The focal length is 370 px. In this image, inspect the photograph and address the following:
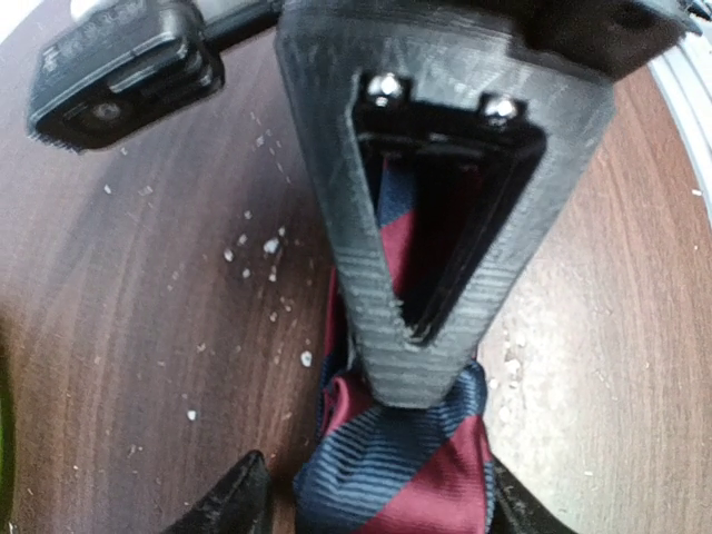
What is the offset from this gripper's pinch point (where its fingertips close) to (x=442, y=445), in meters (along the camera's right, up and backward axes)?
(0.014, 0.019, 0.023)

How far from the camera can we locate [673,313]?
10.7 centimetres

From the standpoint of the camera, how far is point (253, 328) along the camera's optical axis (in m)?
0.113

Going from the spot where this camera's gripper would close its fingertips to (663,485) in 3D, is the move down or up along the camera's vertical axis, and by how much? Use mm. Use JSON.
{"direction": "down", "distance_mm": 17}

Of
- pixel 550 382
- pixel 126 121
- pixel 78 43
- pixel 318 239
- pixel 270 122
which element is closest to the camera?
pixel 78 43

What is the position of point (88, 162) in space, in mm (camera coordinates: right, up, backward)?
(-140, 58, -147)

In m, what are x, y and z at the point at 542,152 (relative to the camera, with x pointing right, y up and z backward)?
(0.032, 0.023, -0.061)

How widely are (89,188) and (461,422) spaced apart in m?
0.180

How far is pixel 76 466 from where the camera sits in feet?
0.316

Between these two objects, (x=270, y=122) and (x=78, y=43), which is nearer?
(x=78, y=43)

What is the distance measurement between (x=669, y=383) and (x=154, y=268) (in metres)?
0.190

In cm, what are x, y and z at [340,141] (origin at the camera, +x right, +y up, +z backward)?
(-0.4, 2.3, -6.1)

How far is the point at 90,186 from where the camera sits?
5.56 inches

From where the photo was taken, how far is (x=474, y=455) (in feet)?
0.225

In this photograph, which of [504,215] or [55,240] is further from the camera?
[55,240]

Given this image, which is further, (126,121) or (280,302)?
(280,302)

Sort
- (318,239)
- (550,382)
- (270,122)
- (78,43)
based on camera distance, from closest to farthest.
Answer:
(78,43) < (550,382) < (318,239) < (270,122)

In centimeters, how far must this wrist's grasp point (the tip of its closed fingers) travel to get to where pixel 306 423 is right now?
2.3

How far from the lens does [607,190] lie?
0.127m

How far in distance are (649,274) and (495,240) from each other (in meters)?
0.094

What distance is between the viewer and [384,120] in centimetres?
6.6

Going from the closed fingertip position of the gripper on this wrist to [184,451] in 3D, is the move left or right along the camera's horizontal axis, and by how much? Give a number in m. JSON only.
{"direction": "left", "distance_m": 0.058}

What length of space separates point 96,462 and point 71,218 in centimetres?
10.8

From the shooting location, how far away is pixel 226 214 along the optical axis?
0.424 ft

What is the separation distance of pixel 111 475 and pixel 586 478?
0.509ft

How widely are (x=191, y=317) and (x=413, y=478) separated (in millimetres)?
88

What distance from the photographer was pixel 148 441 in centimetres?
10.1
